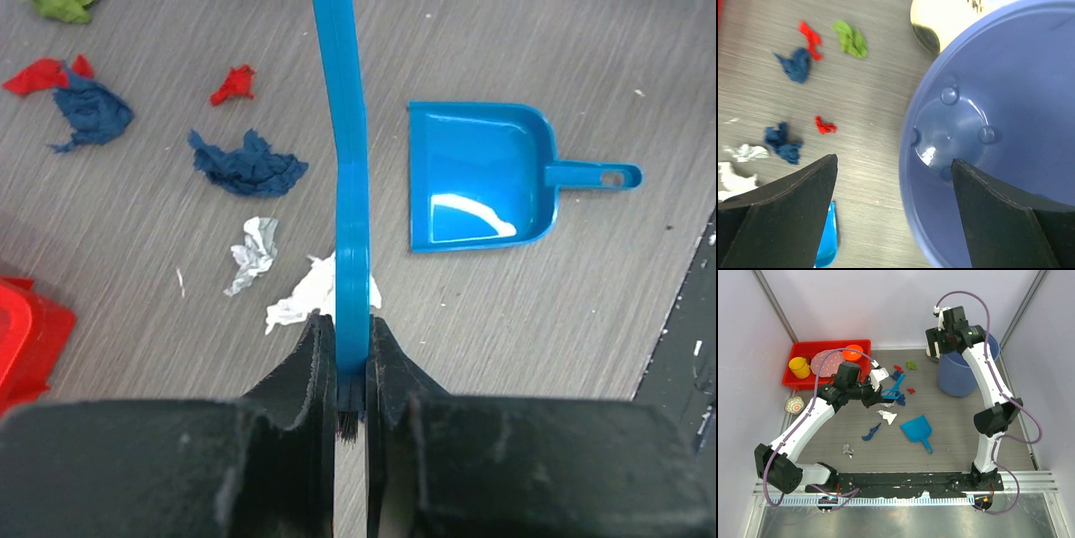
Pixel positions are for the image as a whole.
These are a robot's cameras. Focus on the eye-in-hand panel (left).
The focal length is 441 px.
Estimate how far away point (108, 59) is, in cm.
37.1
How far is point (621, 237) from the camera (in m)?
0.36
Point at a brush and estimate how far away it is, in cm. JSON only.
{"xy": [349, 169], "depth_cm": 10.8}
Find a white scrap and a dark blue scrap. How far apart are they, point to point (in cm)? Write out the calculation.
White scrap: at (301, 298), depth ≈ 33.8 cm
Dark blue scrap: at (250, 166), depth ≈ 32.8 cm
Offset in the image plane ≈ 10.6 cm
Depth offset = 33.8 − 32.8 = 1.0 cm
Straight-line distance = √(offset in the image plane² + depth offset²) = √(10.6² + 1.0²) = 10.6 cm
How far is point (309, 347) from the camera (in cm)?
10.9
